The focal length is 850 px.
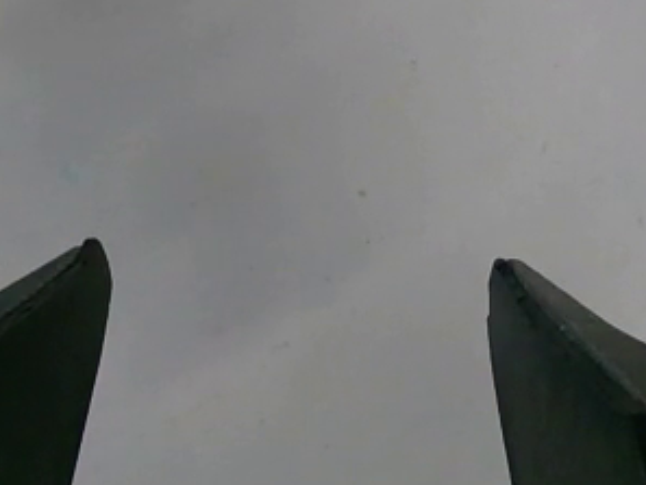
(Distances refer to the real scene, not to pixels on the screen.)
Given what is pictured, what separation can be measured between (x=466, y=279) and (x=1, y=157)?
0.22 metres

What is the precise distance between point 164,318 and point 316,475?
108 millimetres

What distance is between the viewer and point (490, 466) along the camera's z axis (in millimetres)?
446

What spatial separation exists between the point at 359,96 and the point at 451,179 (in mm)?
63

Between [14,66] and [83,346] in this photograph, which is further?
[14,66]

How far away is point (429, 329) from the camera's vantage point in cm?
41.6

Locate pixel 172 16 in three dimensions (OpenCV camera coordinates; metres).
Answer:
(-0.061, -0.092, 0.340)

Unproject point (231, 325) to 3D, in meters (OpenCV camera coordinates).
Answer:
(-0.039, 0.035, 0.374)

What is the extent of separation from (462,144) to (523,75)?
0.05 m

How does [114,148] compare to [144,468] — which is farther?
[144,468]

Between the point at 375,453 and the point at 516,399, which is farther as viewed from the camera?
the point at 375,453

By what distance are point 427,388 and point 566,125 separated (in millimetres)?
150

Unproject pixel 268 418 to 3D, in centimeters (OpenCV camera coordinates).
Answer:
(-2.4, 7.8, 38.9)

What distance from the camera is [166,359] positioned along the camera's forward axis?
364mm

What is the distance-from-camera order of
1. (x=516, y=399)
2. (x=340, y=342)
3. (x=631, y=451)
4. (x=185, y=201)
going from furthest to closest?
(x=340, y=342), (x=185, y=201), (x=516, y=399), (x=631, y=451)

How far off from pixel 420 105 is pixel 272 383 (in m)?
0.14

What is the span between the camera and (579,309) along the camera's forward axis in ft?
0.38

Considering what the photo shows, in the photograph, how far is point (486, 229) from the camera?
0.42m

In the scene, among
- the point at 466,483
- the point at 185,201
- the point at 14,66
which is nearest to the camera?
the point at 14,66

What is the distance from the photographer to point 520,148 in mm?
421

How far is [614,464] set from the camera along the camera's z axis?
0.282ft

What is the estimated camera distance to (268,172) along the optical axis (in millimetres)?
369

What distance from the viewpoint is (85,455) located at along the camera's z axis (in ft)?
1.17
